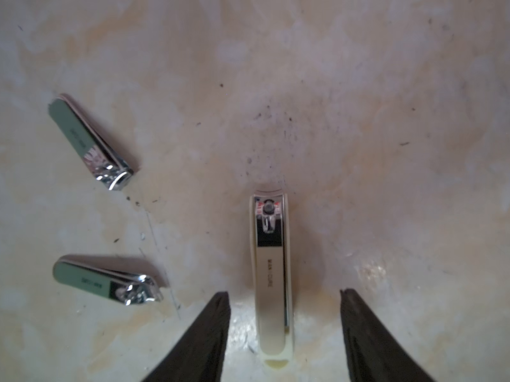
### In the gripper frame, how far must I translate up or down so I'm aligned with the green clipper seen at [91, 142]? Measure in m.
Up by 0.058 m

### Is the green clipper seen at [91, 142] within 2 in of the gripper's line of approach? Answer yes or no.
No

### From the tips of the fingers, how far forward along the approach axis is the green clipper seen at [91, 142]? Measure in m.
Approximately 0.047 m

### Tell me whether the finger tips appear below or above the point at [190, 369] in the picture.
Above

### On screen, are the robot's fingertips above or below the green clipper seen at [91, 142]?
Below

